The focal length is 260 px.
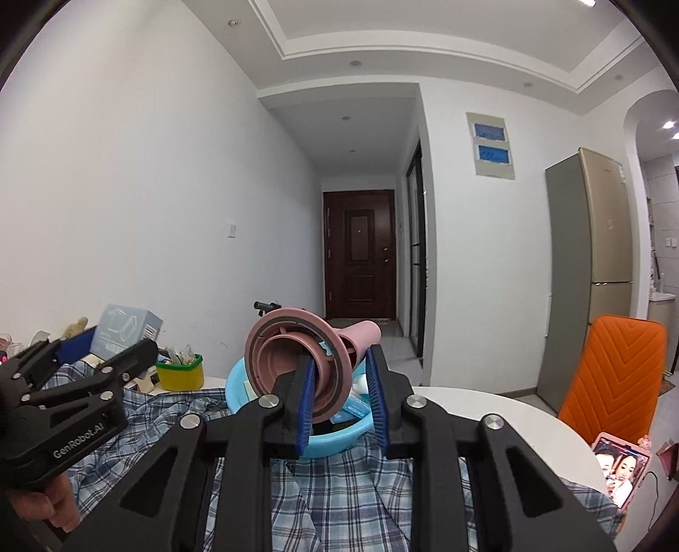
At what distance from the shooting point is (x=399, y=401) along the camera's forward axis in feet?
0.248

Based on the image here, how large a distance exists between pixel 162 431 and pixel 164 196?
92.9 cm

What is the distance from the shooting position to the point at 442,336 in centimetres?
162.1

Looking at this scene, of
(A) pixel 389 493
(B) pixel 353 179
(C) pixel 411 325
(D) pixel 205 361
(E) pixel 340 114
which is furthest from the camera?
(B) pixel 353 179

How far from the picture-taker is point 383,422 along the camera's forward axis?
2.76 inches

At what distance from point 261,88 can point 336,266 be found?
3.139m

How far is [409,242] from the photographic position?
3.253 metres

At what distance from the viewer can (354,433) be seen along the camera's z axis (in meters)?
0.329

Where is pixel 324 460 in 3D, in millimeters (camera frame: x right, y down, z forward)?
(-23, 306, 381)

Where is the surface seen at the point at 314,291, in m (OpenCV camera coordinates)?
(-0.342, 0.100, 3.727)

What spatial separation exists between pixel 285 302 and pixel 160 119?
197.1cm

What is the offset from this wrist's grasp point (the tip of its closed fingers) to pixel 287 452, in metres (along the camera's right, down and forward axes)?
(-0.015, 0.010, -0.068)

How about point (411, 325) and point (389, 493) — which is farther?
point (411, 325)

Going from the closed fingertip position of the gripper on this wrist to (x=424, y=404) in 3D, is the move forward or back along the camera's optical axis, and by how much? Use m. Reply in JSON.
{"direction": "back", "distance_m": 0.059}

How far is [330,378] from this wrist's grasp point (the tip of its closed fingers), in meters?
0.022

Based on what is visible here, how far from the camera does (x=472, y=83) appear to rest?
1355 millimetres

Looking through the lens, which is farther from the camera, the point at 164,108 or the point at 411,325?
the point at 411,325

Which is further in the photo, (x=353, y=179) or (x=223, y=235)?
(x=353, y=179)

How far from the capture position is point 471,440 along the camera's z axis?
5.8 cm

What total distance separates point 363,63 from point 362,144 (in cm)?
151.0

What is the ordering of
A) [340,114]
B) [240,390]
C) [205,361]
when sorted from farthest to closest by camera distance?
[340,114], [205,361], [240,390]

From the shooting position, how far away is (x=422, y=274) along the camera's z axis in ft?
8.679

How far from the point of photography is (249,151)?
163.2 centimetres

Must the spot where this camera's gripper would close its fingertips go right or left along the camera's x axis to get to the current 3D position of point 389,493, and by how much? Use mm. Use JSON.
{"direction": "right", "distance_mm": 74}

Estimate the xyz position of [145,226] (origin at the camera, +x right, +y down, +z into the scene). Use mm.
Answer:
(-750, -227, 794)

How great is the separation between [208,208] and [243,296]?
66.2 cm

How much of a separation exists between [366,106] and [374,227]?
7.996ft
